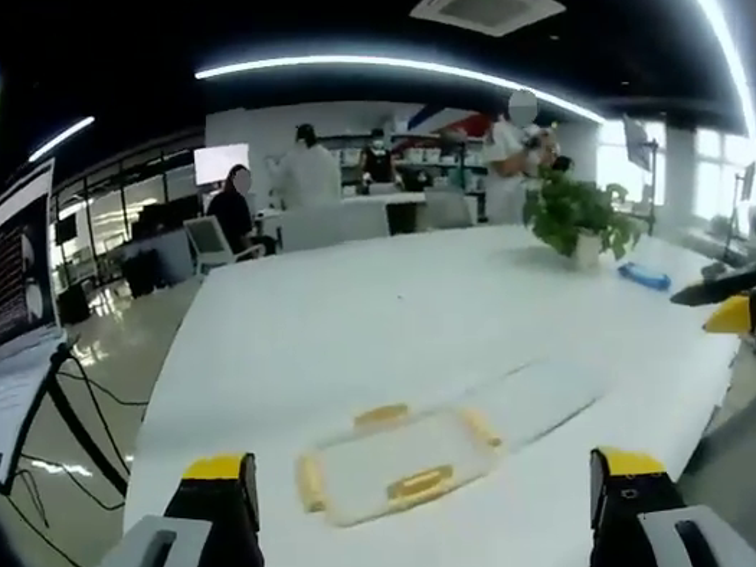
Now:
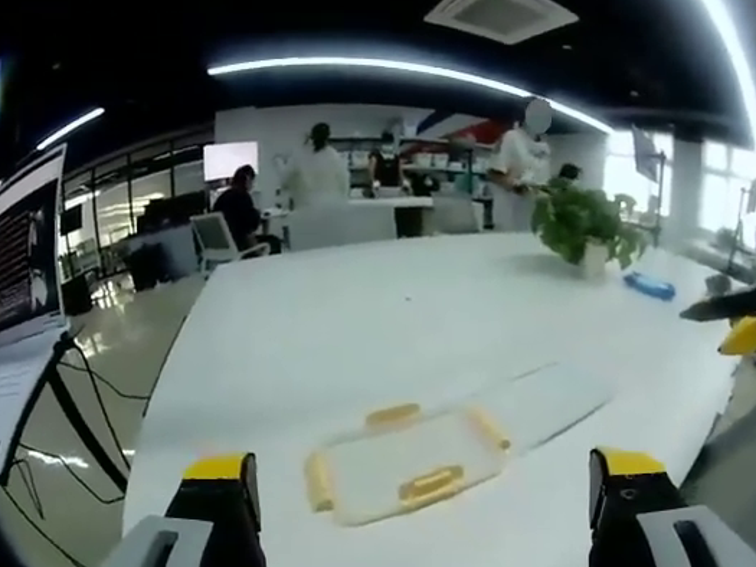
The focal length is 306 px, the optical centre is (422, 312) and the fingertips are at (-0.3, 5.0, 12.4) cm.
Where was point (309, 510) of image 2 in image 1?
[302, 511]
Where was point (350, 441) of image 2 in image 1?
[341, 442]
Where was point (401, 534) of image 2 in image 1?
[392, 534]
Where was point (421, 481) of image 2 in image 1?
[409, 481]
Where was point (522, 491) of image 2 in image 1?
[513, 489]
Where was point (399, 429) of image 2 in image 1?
[388, 430]
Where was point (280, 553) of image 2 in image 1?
[276, 552]
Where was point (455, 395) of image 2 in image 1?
[448, 392]
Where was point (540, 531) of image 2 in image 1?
[533, 530]
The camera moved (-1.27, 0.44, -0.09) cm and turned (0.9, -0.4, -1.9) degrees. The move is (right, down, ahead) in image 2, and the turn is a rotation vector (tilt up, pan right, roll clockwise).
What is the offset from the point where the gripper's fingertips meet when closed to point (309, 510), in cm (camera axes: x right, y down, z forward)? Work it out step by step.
Match in image 1: (302, 511)
Lens distortion: too large to triangulate
Depth by eye ≈ 21.9 cm
Right of the camera ≈ -10.1 cm
Down from the camera ≈ 17.8 cm
From the fingertips = (right, down, depth) − fingertips = (-10.1, 17.8, 21.9) − (-0.3, 5.0, 12.4) = (-9.8, 12.8, 9.5) cm
Is that point where the fingertips would close? no
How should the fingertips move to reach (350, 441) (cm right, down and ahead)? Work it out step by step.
Match in image 1: (341, 442)
Lens distortion: too large to triangulate
Depth by eye ≈ 30.1 cm
Right of the camera ≈ -7.7 cm
Down from the camera ≈ 13.8 cm
From the fingertips = (right, down, depth) − fingertips = (-7.7, 13.8, 30.1) − (-0.3, 5.0, 12.4) = (-7.4, 8.8, 17.7) cm
Is that point where the fingertips would close? no
